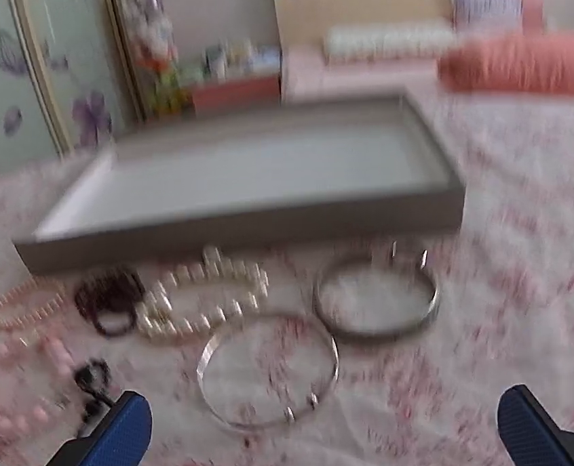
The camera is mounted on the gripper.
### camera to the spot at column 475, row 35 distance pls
Approximately 175.7 cm

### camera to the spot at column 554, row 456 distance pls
Approximately 6.4 cm

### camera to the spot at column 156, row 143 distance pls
Approximately 43.4 cm

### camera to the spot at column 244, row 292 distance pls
Approximately 23.5 cm

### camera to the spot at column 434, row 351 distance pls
Approximately 17.9 cm

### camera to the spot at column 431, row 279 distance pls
Approximately 21.7 cm

